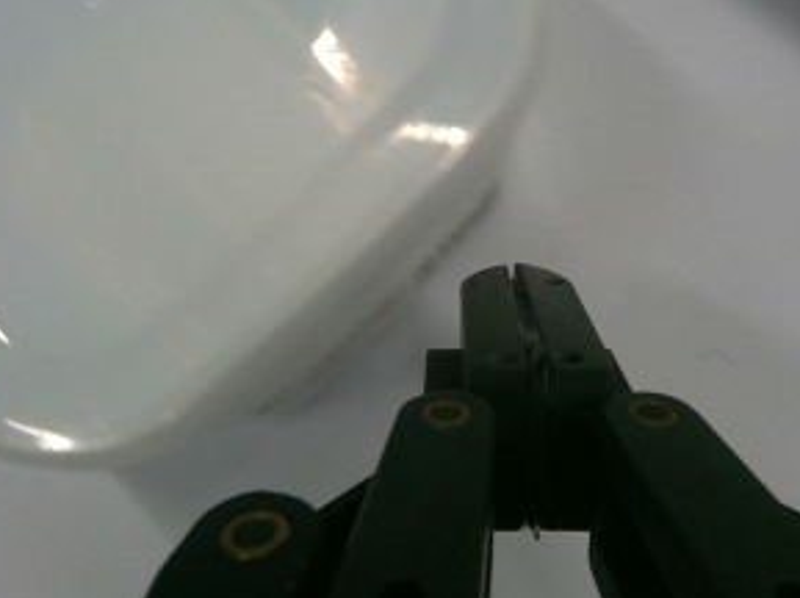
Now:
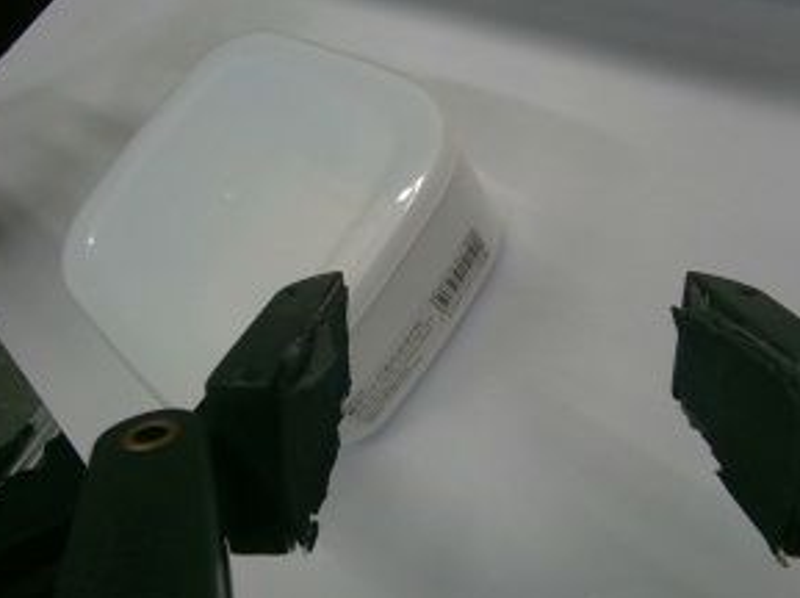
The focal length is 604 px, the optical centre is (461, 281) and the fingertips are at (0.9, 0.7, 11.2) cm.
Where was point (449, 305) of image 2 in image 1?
[430, 273]
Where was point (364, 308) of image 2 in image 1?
[348, 294]
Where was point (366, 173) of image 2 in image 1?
[377, 66]
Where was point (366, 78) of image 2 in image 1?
out of view
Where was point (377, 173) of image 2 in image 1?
[401, 75]
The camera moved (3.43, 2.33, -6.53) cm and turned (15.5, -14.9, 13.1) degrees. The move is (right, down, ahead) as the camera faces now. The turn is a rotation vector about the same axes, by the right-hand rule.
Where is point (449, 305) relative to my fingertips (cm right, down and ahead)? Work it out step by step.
In image 1: (430, 273)
Lens distortion: small
With the camera's turn undone = (430, 273) rotated by (-15.5, 14.9, -13.1) degrees = (609, 430)
Shift in x = 609 - 449 = 160 px
Pixels from centre = 609 - 461 = 148 px
Depth = (focal length * move right - pixels from centre * move ahead) / shift = (604 * 3.43 - 148 * (-6.53)) / 160 = (2071.72 - (-966.44)) / 160 = 3038.16 / 160 = 19.0 cm
Right of the camera = (x - centre x) * depth / focal length = (449 - 461) * 19.0 / 604 = -0.4 cm
Down from the camera = (y - centre y) * depth / focal length = (305 - 281) * 19.0 / 604 = 0.8 cm
From the fingertips = (right, down, depth) - fingertips = (-0.4, 0.8, 19.0) - (0.9, 0.7, 11.2) = (-1.3, 0.1, 7.8) cm
Between the fingers? no
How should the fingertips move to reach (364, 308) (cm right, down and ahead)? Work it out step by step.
In image 1: (348, 294)
Lens distortion: small
With the camera's turn undone = (348, 294) rotated by (-15.5, 14.9, -13.1) degrees = (530, 469)
Shift in x = 530 - 364 = 166 px
Pixels from centre = 530 - 461 = 69 px
Depth = (focal length * move right - pixels from centre * move ahead) / shift = (604 * 3.43 - 69 * (-6.53)) / 166 = (2071.72 - (-450.57)) / 166 = 2522.29 / 166 = 15.2 cm
Right of the camera = (x - centre x) * depth / focal length = (364 - 461) * 15.2 / 604 = -2.4 cm
Down from the camera = (y - centre y) * depth / focal length = (308 - 281) * 15.2 / 604 = 0.7 cm
From the fingertips = (right, down, depth) - fingertips = (-2.4, 0.7, 15.2) - (0.9, 0.7, 11.2) = (-3.3, 0.0, 4.0) cm
Between the fingers? no
